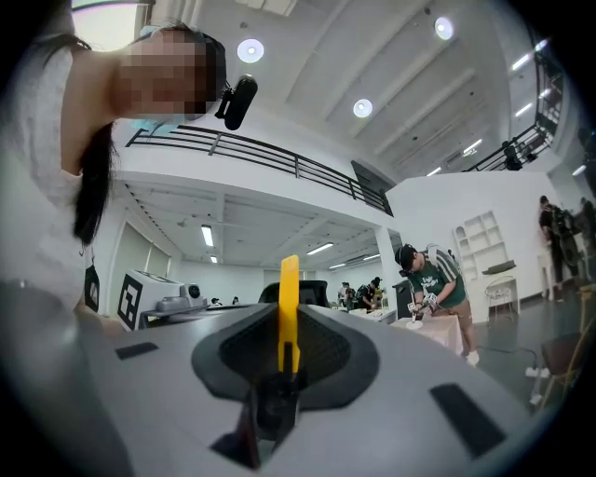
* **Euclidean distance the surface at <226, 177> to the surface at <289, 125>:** 291 cm.
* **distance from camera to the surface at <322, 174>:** 301 cm.
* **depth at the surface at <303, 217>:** 299 cm.
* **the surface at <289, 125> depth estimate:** 329 cm.
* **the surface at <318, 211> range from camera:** 246 cm.
